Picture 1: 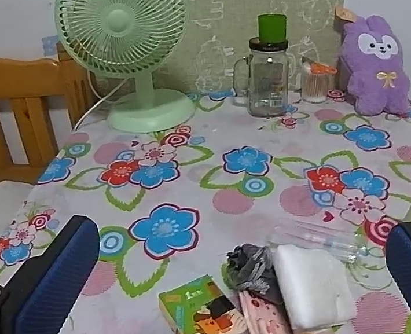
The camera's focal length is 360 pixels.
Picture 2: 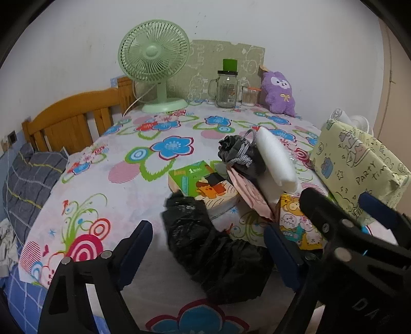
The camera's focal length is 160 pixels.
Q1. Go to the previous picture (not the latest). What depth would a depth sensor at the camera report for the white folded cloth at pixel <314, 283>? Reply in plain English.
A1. The white folded cloth at pixel <314, 283> sits 26.2 cm from the camera.

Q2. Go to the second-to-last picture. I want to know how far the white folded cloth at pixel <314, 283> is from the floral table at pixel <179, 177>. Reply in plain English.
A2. The direct distance between the white folded cloth at pixel <314, 283> and the floral table at pixel <179, 177> works out to 28.8 cm.

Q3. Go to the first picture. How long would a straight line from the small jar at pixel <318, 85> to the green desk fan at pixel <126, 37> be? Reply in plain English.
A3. distance from the small jar at pixel <318, 85> to the green desk fan at pixel <126, 37> is roughly 39.4 cm

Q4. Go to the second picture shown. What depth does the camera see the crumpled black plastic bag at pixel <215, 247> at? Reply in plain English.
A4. The camera is separated from the crumpled black plastic bag at pixel <215, 247> by 10.2 cm.

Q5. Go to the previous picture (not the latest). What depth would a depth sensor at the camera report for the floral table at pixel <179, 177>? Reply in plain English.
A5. The estimated depth of the floral table at pixel <179, 177> from the camera is 51.0 cm.

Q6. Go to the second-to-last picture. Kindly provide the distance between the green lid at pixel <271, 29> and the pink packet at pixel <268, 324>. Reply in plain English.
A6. The pink packet at pixel <268, 324> lies at a distance from the green lid at pixel <271, 29> of about 48.5 cm.

